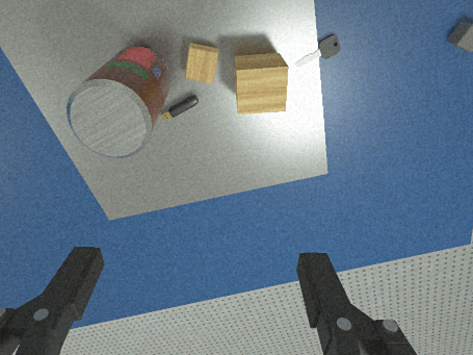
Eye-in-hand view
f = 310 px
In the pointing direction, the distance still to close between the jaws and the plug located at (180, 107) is 23.9 cm.
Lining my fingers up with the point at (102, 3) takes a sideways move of 11.0 cm left.
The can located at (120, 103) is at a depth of 23.2 cm.
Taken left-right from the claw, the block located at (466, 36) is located 23.7 cm right.
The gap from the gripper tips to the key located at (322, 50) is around 27.6 cm.
